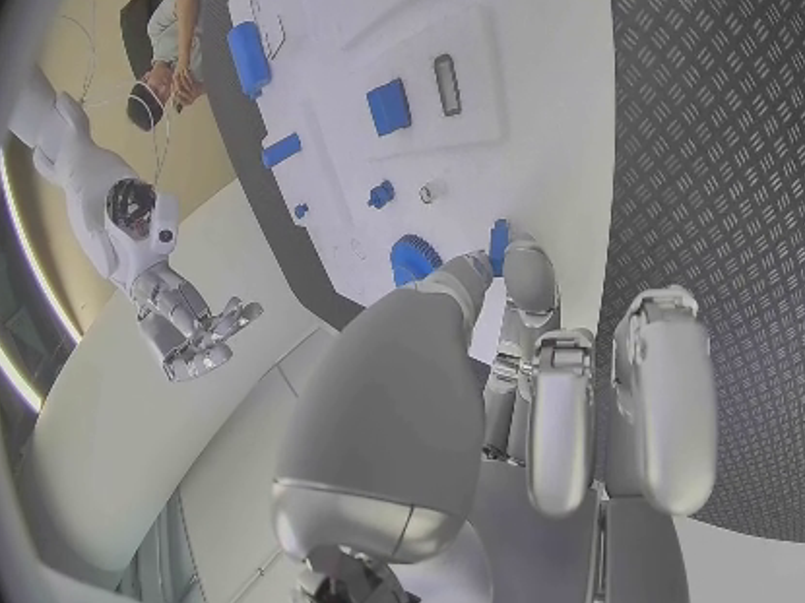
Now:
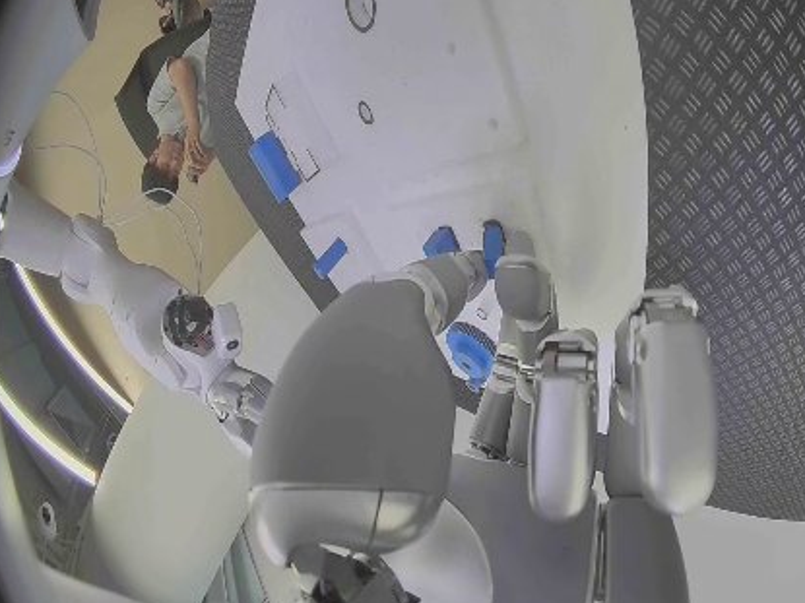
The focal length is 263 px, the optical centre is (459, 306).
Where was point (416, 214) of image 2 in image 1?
[368, 78]
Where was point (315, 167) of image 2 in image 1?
[282, 36]
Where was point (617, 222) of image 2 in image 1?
[582, 52]
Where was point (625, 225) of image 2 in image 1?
[591, 57]
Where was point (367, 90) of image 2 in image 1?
out of view
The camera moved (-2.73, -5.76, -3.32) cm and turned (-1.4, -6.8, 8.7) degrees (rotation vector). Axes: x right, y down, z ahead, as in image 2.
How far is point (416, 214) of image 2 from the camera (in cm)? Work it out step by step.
Same point in image 1: (368, 78)
Lens distortion: too large to triangulate
Estimated depth ≈ 17.1 cm
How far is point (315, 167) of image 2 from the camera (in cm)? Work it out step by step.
Same point in image 1: (282, 36)
Lens distortion: too large to triangulate
Estimated depth ≈ 17.6 cm
